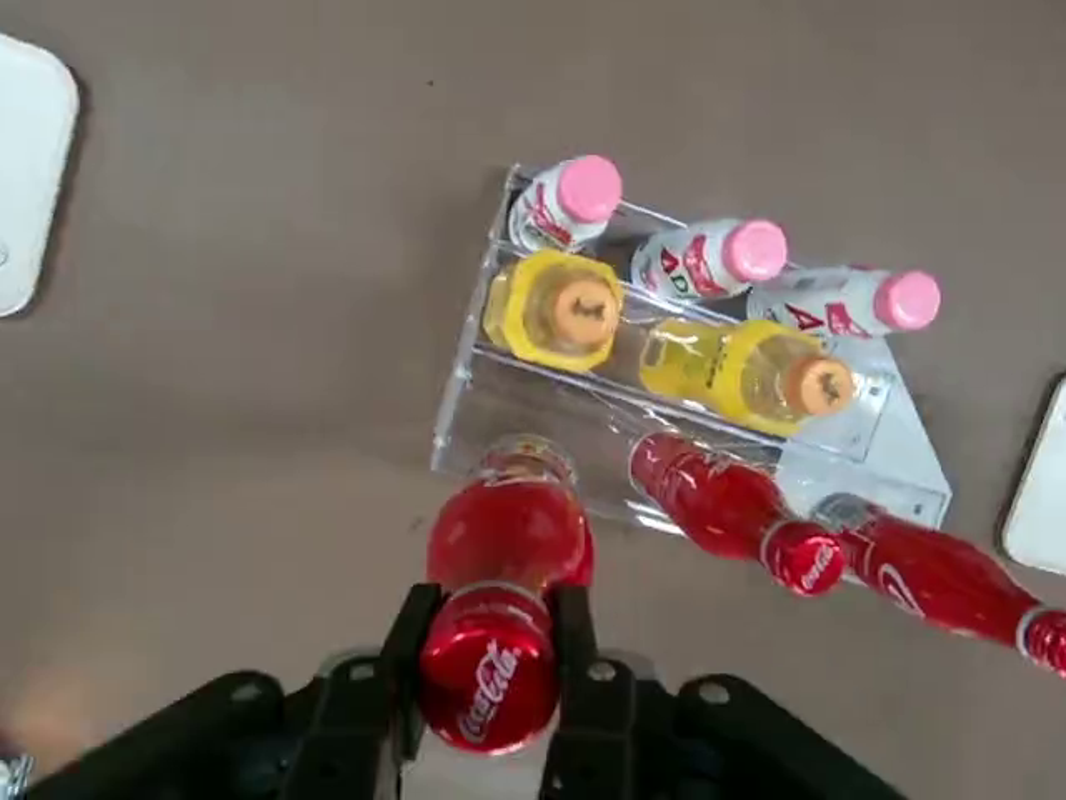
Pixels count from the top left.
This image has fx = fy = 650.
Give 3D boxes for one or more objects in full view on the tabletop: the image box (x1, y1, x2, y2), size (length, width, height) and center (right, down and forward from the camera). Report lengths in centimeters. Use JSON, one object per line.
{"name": "white plastic object", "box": [630, 218, 788, 302], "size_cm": [5.7, 5.0, 19.9], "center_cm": [12.1, -10.4, 51.0]}

